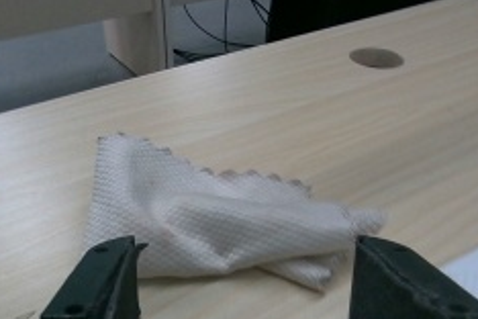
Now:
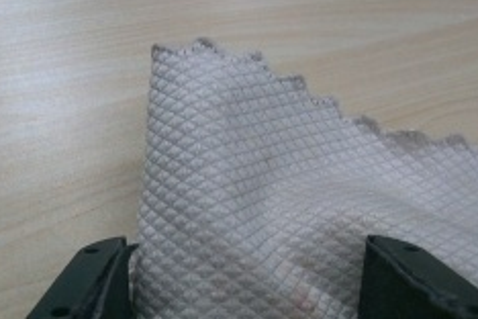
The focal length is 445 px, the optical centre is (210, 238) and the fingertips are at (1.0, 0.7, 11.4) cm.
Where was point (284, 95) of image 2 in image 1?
[160, 157]
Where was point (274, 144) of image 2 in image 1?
[156, 177]
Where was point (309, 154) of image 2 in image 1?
[174, 183]
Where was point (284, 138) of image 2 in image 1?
[161, 175]
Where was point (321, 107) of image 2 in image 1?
[180, 163]
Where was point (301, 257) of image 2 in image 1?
[168, 220]
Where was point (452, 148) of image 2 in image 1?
[251, 176]
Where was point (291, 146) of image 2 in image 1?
[164, 179]
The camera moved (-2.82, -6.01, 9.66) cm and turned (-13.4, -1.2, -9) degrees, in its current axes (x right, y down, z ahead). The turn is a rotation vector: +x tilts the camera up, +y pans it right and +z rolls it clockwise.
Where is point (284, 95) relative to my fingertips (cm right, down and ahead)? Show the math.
Match in image 1: (160, 157)
Lens distortion: small
Without the rotation = (160, 157) rotated by (13.4, 1.2, 9) degrees = (189, 36)
Shift in x = 189 − 284 = -95 px
Pixels from centre = 189 − 210 = -21 px
Depth = (focal length × move right − pixels from centre × move ahead) / shift = (445 × (-2.82) − (-21) × 9.66) / (-95) = (-1254.9 − (-202.86)) / (-95) = -1052.04 / (-95) = 11.1 cm
Right of the camera = (x − centre x) × depth / focal length = (284 − 210) × 11.1 / 445 = 1.8 cm
Down from the camera = (y − centre y) × depth / focal length = (95 − 238) × 11.1 / 445 = -3.6 cm
Offset = (right, down, depth) − fingertips = (1.8, -3.6, 11.1) − (1.0, 0.7, 11.4) = (0.8, -4.3, -0.3) cm
Between the fingers? no
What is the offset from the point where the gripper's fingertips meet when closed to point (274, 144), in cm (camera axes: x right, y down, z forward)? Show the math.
Match in image 1: (156, 177)
Lens distortion: small
Without the rotation = (156, 177) rotated by (13.4, 1.2, 9) degrees = (182, 58)
Shift in x = 182 − 274 = -92 px
Pixels from centre = 182 − 210 = -28 px
Depth = (focal length × move right − pixels from centre × move ahead) / shift = (445 × (-2.82) − (-28) × 9.66) / (-92) = (-1254.9 − (-270.48)) / (-92) = -984.42 / (-92) = 10.7 cm
Right of the camera = (x − centre x) × depth / focal length = (274 − 210) × 10.7 / 445 = 1.5 cm
Down from the camera = (y − centre y) × depth / focal length = (144 − 238) × 10.7 / 445 = -2.3 cm
Offset = (right, down, depth) − fingertips = (1.5, -2.3, 10.7) − (1.0, 0.7, 11.4) = (0.5, -3.0, -0.7) cm
Between the fingers? no
